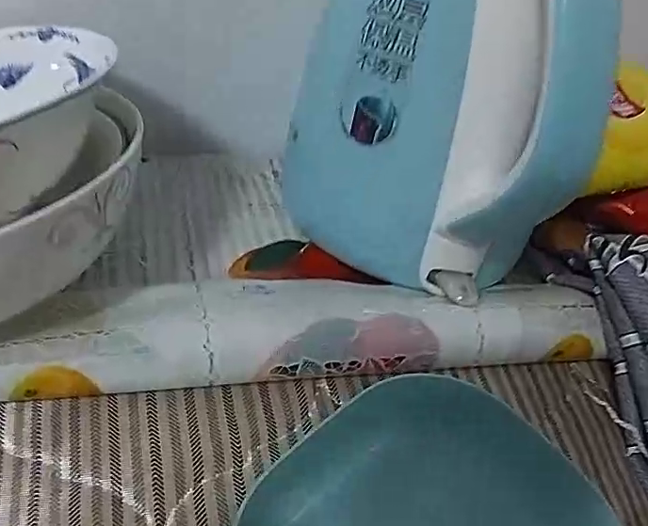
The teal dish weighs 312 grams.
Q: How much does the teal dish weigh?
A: The teal dish weighs 312 grams.
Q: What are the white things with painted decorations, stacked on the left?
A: Bowls
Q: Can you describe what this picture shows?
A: A light blue kettle-like container with a big handle stands on a cloth-covered ledge beside stacked white bowls, with a teal dish in front and a striped cloth and colourful items to the right.
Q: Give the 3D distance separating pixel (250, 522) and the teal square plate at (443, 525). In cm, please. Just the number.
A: 7.9
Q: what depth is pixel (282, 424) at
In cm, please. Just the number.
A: 22.8
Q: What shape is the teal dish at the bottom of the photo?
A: It is roughly square with rounded corners.
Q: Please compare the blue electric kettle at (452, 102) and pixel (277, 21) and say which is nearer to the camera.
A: blue electric kettle at (452, 102)
